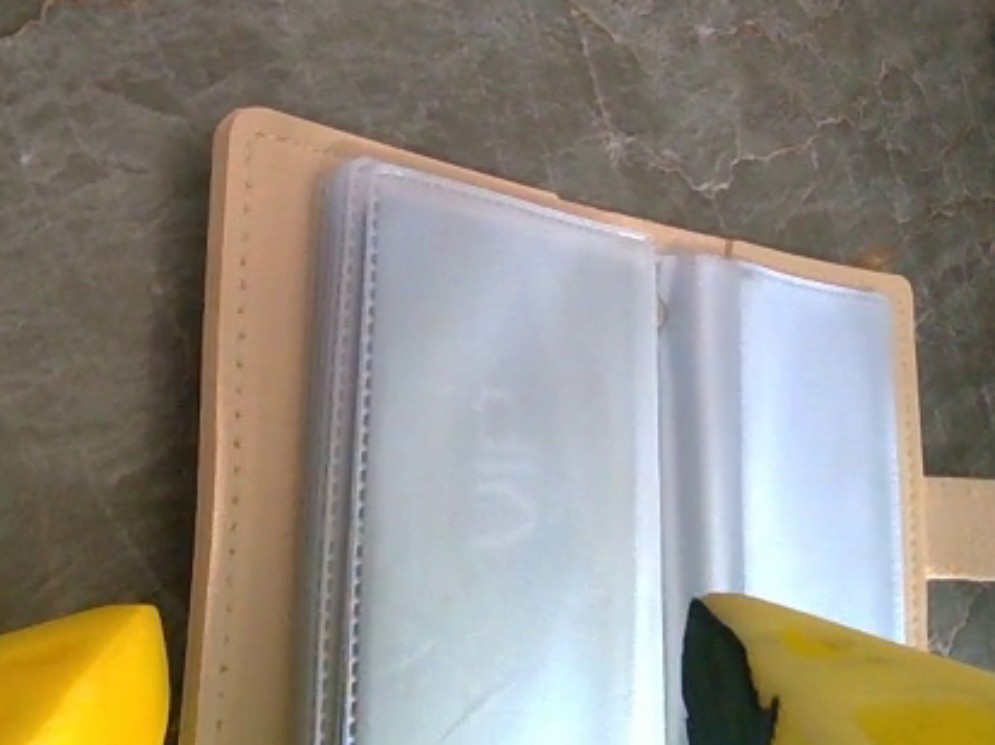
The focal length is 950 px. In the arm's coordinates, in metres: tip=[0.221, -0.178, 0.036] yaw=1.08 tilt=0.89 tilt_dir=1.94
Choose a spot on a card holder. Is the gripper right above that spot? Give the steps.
Card holder: at (540, 512)
Going straight down, the gripper lands at: (340, 629)
Error right in the image ≈ 0.031 m
Error up in the image ≈ 0.011 m
Image right, in the arm's axes = (cos(yaw), sin(yaw)) = (cos(1.08), sin(1.08)) = (0.471, 0.882)
Image up, in the arm's axes = (-sin(yaw), cos(yaw)) = (-0.882, 0.471)
Move = error right · image right + error up · image up = 0.031 · (0.471, 0.882) + 0.011 · (-0.882, 0.471) = (0.005, 0.033) m
New position = tip + move = (0.221, -0.178) + (0.005, 0.033) = (0.226, -0.145) m
Length of the move = √(0.005² + 0.033²) = 0.033 m
Lined up (within 0.02 m)? 0.033 ≥ 0.02, so no
